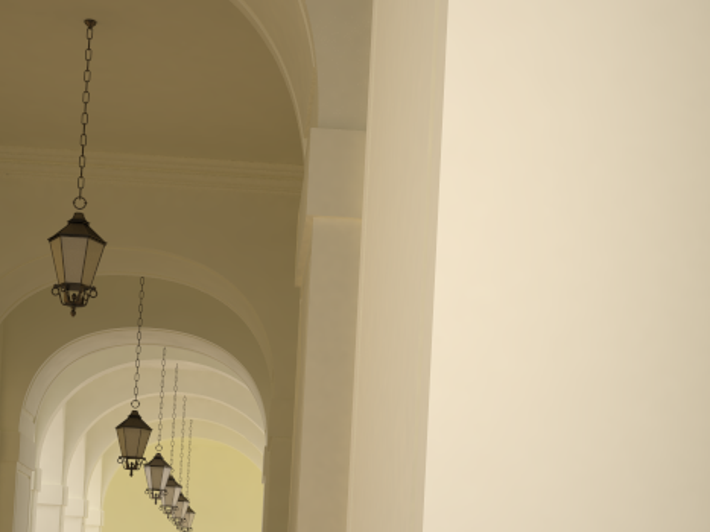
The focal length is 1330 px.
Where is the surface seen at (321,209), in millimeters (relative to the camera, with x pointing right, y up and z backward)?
(-162, 261, -6579)

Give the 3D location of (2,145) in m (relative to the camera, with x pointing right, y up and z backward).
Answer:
(-3.89, 1.31, -15.13)

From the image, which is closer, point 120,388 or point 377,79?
point 377,79

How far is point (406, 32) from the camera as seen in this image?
2583mm

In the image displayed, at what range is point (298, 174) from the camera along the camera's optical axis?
15408 millimetres

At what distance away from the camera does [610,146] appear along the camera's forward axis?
1971 millimetres

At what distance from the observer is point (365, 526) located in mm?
2679

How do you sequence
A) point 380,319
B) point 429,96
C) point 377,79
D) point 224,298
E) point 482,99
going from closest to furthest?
1. point 482,99
2. point 429,96
3. point 380,319
4. point 377,79
5. point 224,298

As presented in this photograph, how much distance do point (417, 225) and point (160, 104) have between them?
39.0 ft

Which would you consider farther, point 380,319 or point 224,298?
point 224,298

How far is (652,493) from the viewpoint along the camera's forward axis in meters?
1.86

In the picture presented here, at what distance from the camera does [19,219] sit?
15.2 m

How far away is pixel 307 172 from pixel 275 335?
848cm

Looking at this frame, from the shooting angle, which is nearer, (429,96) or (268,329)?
(429,96)

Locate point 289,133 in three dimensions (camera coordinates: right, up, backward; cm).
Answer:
(-69, 134, -1442)

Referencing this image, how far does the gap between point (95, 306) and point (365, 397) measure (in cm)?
1708

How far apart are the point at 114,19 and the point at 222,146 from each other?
3.13 meters

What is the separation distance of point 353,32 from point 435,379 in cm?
513

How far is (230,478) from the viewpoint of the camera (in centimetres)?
4100

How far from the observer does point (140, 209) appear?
1532 centimetres

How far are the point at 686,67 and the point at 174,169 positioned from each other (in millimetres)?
13567

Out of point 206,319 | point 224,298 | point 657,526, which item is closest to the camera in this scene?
point 657,526

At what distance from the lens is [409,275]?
222 cm
